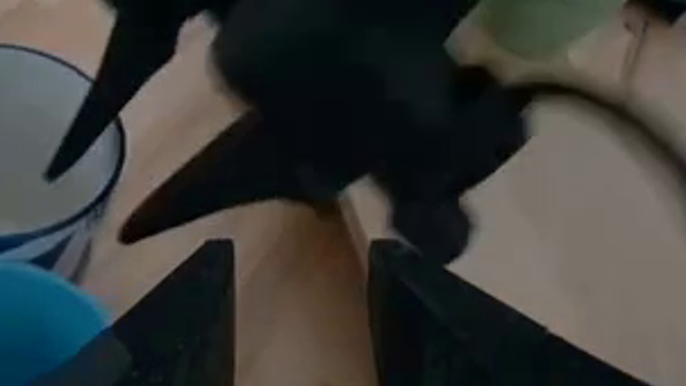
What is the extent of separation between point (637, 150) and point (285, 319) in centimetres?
30.4

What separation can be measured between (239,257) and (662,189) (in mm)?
301

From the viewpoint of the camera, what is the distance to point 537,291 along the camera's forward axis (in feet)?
1.159

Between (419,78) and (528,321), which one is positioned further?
(419,78)

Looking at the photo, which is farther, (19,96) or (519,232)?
(519,232)

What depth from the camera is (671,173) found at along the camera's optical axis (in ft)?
1.720

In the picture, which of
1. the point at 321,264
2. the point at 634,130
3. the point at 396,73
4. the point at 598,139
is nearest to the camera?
the point at 396,73

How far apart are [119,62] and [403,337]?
14.5 cm

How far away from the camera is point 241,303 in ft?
1.107

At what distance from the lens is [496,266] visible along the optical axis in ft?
1.160

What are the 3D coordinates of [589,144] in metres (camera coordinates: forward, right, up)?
(0.442, 0.139, 0.029)

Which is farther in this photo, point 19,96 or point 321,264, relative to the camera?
point 321,264

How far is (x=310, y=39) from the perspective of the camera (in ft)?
0.503

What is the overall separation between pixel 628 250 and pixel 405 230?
210 mm

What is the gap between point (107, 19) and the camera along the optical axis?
418 millimetres

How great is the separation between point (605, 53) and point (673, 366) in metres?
0.302

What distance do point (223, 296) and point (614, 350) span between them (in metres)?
0.302

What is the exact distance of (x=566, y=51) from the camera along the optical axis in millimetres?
482

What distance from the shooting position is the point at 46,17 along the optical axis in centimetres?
40.1

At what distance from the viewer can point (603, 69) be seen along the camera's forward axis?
1.889ft

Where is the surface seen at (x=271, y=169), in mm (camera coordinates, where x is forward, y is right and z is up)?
(220, -22, 7)

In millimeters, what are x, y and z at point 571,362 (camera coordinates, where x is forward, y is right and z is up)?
(73, 21, -16)

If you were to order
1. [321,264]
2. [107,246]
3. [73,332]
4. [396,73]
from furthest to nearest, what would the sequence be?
1. [321,264]
2. [107,246]
3. [73,332]
4. [396,73]
